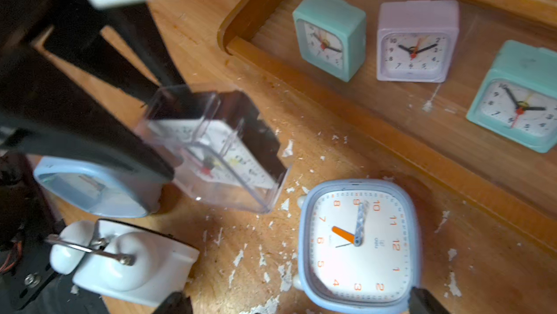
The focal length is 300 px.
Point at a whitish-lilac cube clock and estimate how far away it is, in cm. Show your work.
Pixel: (417, 25)
Edge pixels: (377, 38), (456, 41)
Apparent span = sqrt((456 - 377)^2 + (41 - 38)^2) = 79 px
True span ≈ 6.0 cm
Distance from the camera = focal length * true span / apparent span = 300 * 6.0 / 79 = 22.8 cm
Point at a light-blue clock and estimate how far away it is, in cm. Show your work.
Pixel: (329, 21)
Edge pixels: (314, 64), (346, 2)
Apparent span = sqrt((346 - 314)^2 + (64 - 2)^2) = 70 px
True span ≈ 6.5 cm
Distance from the camera = focal length * true span / apparent span = 300 * 6.5 / 70 = 27.9 cm
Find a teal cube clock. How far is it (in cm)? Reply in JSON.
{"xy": [538, 93], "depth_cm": 19.4}
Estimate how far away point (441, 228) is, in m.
0.248
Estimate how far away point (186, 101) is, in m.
0.137
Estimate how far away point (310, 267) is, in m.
0.237
